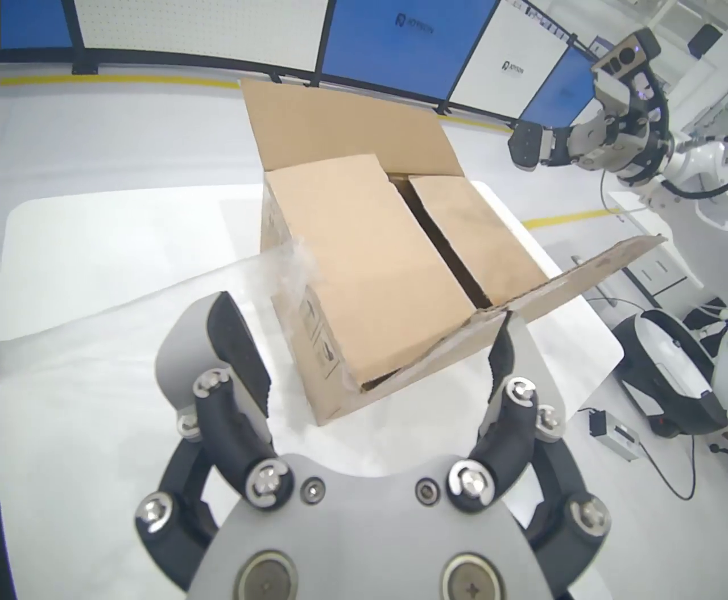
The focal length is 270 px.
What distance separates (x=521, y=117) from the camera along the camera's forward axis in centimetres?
342.4

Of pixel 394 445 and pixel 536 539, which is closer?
pixel 536 539

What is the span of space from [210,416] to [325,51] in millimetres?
2683

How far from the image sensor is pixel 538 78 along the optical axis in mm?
2987

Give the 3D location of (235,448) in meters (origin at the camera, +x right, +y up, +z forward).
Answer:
(-0.035, -0.038, 0.067)

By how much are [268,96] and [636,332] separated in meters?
1.996

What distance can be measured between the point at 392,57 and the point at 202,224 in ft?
8.741

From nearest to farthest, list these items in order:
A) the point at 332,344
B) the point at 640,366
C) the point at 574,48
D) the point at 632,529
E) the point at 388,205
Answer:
the point at 332,344 → the point at 388,205 → the point at 632,529 → the point at 640,366 → the point at 574,48

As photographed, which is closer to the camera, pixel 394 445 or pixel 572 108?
pixel 394 445

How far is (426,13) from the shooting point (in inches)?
78.46

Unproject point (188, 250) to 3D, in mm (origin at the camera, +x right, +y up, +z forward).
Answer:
(-256, 69, 369)

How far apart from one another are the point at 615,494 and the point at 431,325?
5.551 feet

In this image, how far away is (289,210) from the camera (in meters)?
0.247

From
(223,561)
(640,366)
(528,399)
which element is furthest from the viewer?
(640,366)

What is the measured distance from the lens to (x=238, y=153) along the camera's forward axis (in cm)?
148.8

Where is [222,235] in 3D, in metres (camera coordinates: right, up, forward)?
(-0.224, 0.098, 0.401)

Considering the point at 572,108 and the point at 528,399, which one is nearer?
the point at 528,399

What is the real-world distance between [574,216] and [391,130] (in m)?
3.182

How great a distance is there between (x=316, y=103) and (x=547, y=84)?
14.008 ft

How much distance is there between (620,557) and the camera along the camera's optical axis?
100.3cm

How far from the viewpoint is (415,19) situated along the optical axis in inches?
78.74

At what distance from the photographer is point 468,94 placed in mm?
2822

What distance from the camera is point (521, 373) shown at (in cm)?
9.2
